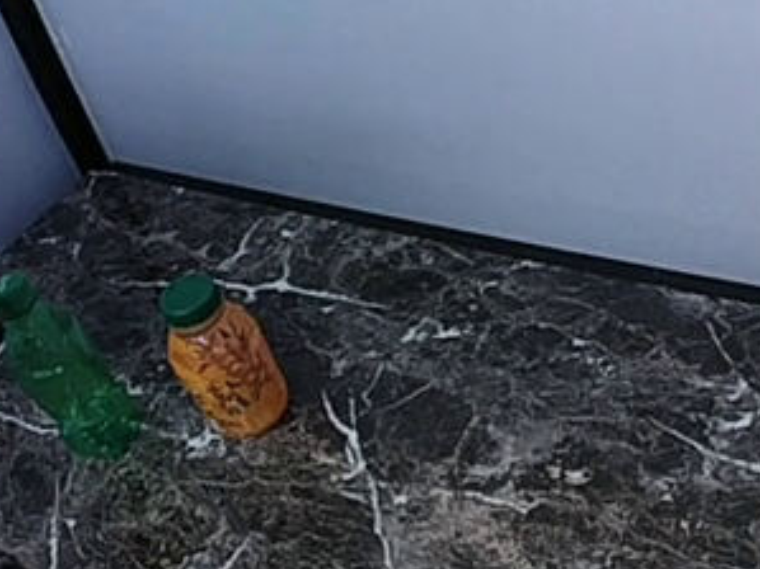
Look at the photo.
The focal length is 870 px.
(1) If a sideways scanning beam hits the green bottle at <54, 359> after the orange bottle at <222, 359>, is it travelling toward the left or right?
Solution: left
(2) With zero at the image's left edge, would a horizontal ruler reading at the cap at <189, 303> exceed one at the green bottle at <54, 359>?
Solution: yes
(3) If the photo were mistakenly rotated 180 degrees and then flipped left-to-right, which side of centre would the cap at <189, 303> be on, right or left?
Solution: left
